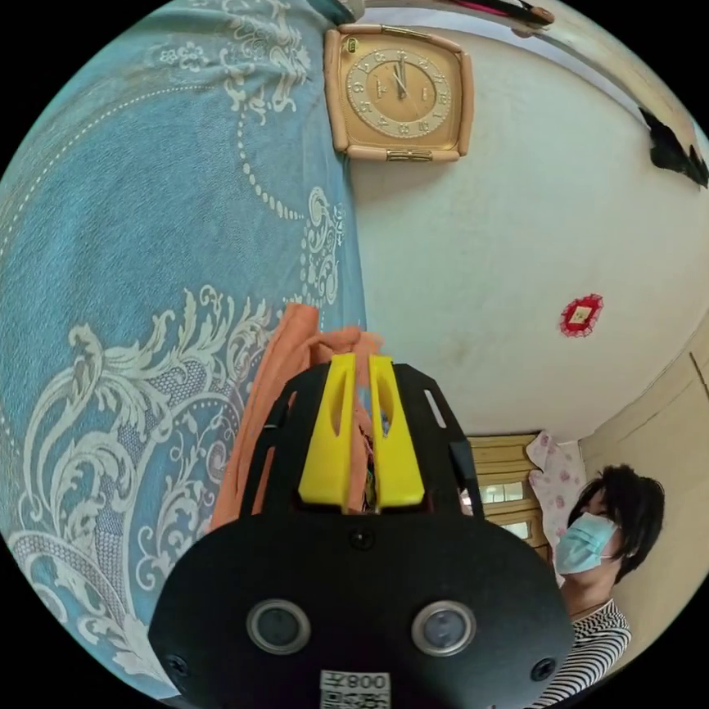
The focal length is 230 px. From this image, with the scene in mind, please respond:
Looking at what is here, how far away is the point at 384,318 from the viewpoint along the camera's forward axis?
111.1cm

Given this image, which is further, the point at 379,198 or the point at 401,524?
the point at 379,198

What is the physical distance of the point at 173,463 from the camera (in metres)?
0.128

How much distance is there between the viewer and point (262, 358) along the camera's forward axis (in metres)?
0.267

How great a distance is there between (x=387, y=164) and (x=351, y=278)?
40.3 cm

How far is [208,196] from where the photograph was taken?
148 mm

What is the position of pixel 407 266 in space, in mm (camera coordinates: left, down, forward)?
(-211, -355, 876)

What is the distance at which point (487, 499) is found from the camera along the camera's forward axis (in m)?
1.715

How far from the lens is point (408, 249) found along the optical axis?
815 millimetres

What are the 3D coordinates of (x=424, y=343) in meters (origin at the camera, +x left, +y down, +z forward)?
(-0.381, -0.062, 1.217)

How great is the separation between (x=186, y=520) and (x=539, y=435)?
2.893m

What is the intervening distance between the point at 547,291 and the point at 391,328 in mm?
800

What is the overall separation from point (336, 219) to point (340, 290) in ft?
0.618

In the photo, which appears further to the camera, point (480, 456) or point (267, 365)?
point (480, 456)

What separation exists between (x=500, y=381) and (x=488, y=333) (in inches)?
20.98

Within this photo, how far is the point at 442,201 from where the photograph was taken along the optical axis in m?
0.653

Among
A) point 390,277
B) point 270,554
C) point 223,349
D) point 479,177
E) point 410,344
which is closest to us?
point 270,554

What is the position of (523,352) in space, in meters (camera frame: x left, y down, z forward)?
(-1.009, -0.021, 1.154)

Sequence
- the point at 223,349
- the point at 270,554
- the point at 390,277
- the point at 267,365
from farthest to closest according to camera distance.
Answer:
1. the point at 390,277
2. the point at 267,365
3. the point at 223,349
4. the point at 270,554

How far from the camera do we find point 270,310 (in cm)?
28.0

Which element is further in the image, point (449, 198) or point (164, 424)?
point (449, 198)

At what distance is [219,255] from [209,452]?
17.7 cm

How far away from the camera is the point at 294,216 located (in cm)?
31.6
